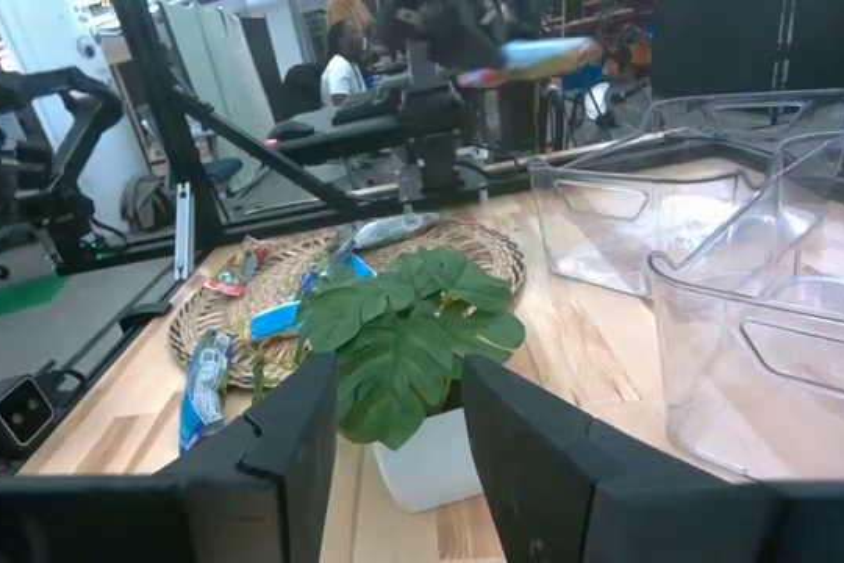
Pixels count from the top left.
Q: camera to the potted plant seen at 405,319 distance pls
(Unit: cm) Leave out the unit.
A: 21.6
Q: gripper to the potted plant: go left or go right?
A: right
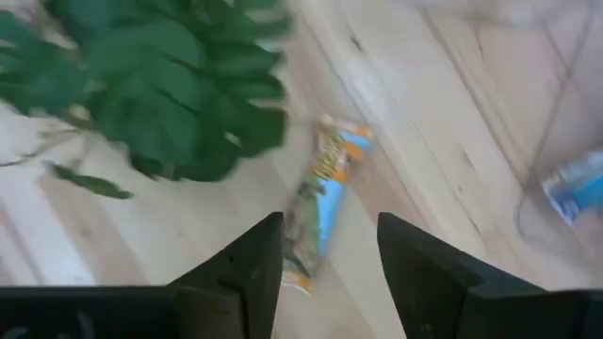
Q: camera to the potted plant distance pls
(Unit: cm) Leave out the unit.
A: 11.3
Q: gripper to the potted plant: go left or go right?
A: left
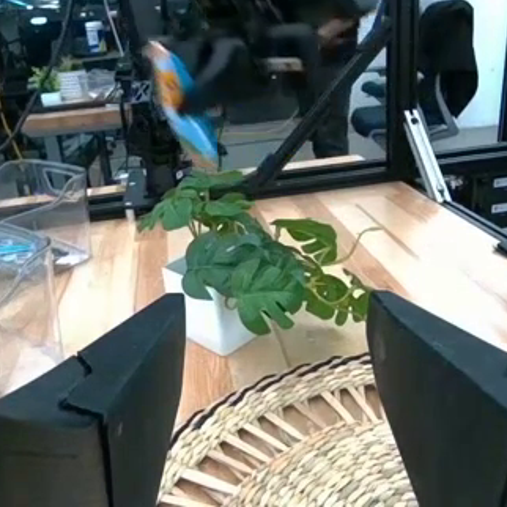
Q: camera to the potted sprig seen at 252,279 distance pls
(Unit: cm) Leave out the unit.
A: 33.3
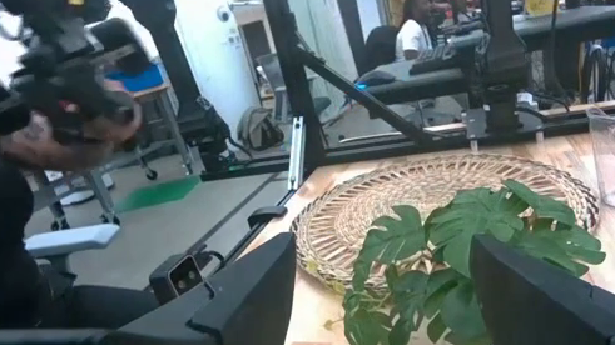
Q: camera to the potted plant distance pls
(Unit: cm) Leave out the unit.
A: 23.5
